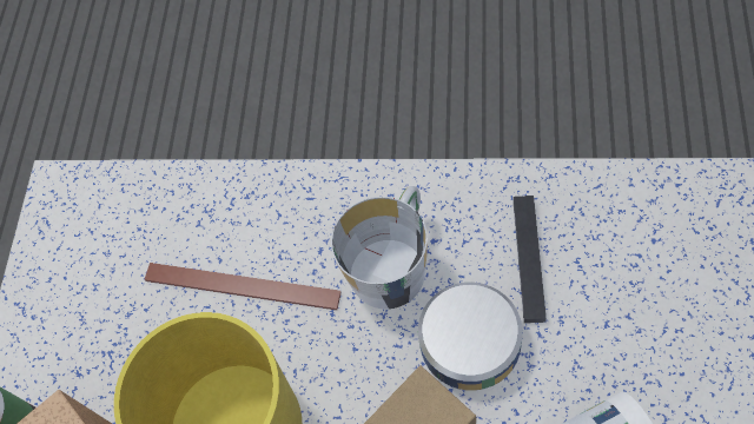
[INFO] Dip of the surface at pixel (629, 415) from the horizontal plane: 18 deg
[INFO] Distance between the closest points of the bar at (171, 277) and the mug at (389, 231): 1 centimeter
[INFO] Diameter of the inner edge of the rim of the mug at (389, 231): 8 centimeters
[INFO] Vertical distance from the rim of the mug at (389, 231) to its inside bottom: 7 centimeters
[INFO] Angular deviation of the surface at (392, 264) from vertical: 90 deg
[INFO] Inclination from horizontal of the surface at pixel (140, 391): 88 deg
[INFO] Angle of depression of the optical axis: 62 deg
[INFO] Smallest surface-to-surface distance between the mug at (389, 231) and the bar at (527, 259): 8 centimeters
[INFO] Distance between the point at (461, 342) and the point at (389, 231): 13 centimeters
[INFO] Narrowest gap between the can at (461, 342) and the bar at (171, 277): 8 centimeters
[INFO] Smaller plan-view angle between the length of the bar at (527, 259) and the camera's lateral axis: 89 deg
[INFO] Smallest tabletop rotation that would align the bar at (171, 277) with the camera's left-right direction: 11 deg
